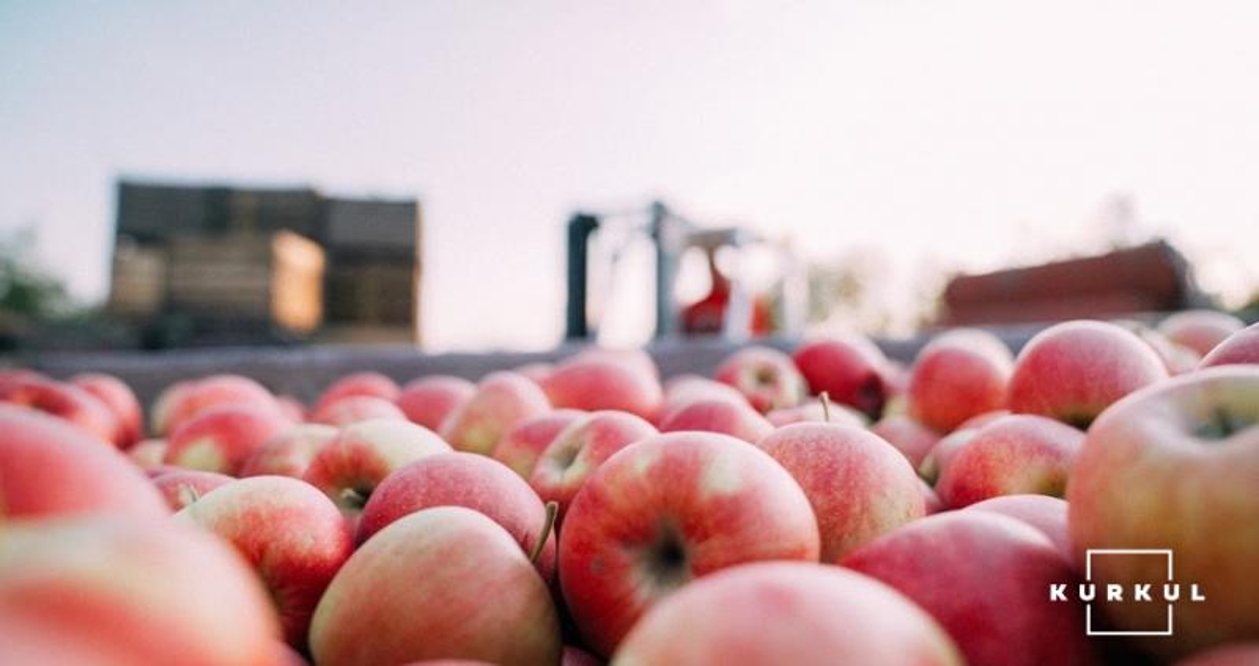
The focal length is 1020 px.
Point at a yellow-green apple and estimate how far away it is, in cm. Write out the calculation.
Location: (674, 525)
Edges: (561, 578), (787, 474)
Size in pixels = sqrt((787 - 561)^2 + (578 - 474)^2) = 249 px
Real size: about 7.0 cm
Depth = focal length * real size / size in pixels = 1020 * 7.0 / 249 = 28.7 cm
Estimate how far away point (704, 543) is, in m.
0.278
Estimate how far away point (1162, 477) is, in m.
0.236
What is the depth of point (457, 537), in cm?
29.1
